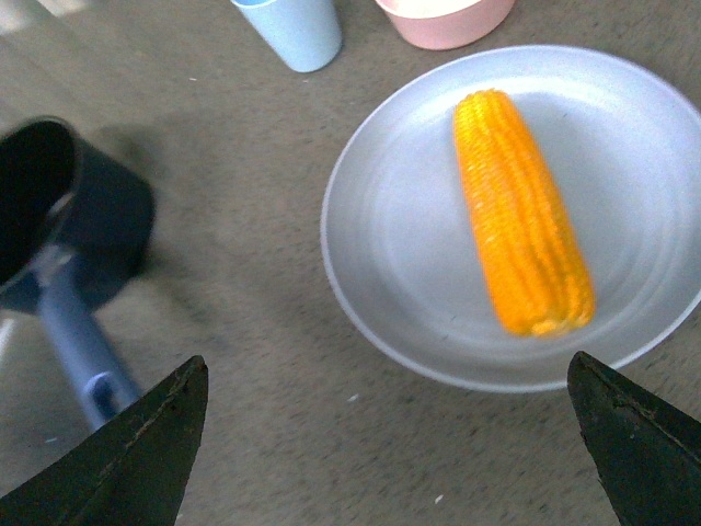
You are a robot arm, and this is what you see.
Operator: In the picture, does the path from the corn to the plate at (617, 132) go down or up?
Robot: Up.
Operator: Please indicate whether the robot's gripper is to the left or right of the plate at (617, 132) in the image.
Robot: Left.
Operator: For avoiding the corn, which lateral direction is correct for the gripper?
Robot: Left.
